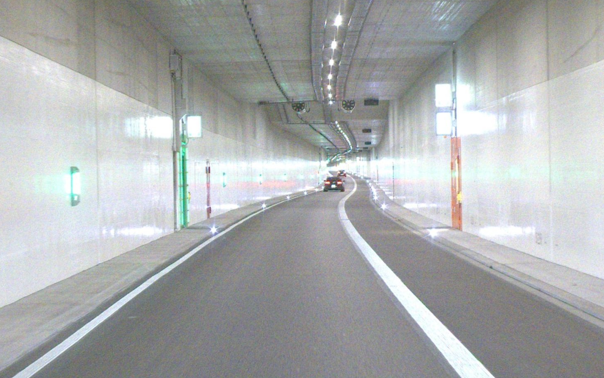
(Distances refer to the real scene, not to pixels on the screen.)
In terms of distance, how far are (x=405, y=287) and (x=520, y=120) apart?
28.2 feet

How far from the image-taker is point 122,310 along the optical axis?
53.3 ft

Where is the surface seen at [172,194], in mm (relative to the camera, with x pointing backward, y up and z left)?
(-33696, -144, 3105)

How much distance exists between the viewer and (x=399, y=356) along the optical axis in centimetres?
1267

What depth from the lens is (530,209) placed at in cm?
2694

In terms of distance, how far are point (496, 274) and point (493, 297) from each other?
4.89 metres

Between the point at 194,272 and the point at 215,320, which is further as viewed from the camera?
the point at 194,272

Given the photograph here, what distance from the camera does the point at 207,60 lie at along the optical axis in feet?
134

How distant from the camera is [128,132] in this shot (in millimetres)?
25941

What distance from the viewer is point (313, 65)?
4326 cm

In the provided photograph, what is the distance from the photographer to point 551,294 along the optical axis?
19.1m

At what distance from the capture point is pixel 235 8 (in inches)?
1127

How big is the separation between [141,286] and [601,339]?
25.3ft

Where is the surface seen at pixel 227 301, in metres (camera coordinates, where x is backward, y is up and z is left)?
(-17.91, -1.41, 0.95)

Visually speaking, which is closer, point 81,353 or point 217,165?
point 81,353

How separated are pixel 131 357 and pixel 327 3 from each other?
51.3ft

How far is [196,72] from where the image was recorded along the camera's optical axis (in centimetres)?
4018

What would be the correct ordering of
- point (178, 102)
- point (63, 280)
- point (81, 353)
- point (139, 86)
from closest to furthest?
1. point (81, 353)
2. point (63, 280)
3. point (139, 86)
4. point (178, 102)

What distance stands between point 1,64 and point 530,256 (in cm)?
1417

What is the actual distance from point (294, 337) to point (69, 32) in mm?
7595

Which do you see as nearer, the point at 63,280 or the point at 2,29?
the point at 2,29

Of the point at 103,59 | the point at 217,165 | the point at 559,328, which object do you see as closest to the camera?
the point at 559,328

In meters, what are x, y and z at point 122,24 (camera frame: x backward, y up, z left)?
(-25.28, 2.93, 3.20)
